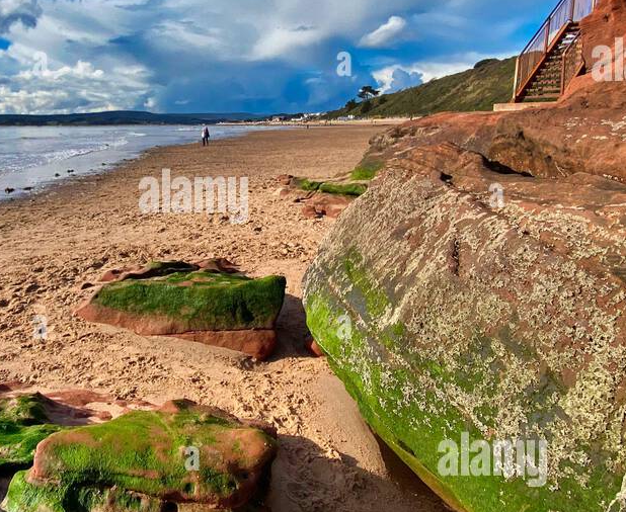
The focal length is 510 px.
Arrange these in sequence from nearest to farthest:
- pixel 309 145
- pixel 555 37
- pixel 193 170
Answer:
1. pixel 555 37
2. pixel 193 170
3. pixel 309 145

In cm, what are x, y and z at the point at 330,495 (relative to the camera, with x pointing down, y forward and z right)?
(216, 485, 9)

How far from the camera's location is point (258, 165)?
32643 millimetres

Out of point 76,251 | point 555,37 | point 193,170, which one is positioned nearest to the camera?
point 76,251

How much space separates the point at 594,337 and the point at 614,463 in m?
0.79

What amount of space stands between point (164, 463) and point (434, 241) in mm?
3245

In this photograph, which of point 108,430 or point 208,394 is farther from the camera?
point 208,394

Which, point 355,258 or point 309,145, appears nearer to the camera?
point 355,258

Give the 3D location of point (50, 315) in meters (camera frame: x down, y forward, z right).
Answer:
(1.05, 8.22, -4.62)

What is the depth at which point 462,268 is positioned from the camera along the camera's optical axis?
16.0ft

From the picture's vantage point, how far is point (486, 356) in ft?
14.2

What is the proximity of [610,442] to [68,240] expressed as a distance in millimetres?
13184

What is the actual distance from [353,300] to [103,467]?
130 inches

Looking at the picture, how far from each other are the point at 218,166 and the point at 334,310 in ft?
91.6

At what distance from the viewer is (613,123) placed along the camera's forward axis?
6074mm

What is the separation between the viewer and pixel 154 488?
3582 mm

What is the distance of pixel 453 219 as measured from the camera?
17.6 feet

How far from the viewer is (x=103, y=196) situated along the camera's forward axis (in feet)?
68.9

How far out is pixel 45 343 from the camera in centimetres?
726

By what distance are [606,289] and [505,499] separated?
1572 mm

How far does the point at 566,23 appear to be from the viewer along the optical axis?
19.1 metres

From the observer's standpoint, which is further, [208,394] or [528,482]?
[208,394]

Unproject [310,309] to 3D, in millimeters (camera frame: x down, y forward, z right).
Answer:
(698, 6992, -121)
